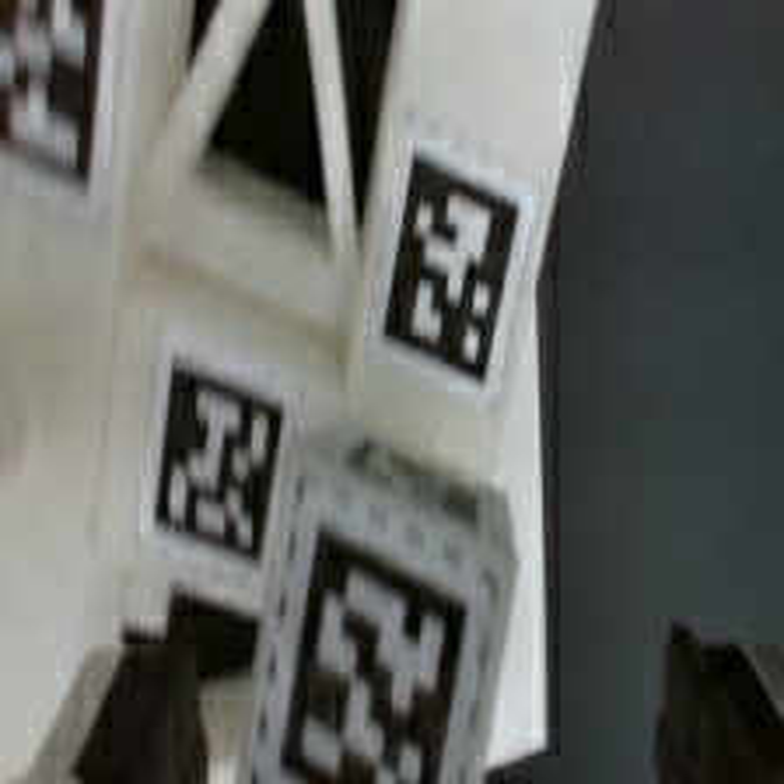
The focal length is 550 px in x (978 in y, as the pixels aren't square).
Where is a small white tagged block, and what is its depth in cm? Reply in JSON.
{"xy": [379, 649], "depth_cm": 7.7}
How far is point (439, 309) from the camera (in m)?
0.10
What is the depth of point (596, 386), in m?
0.21
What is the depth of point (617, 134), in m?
0.20
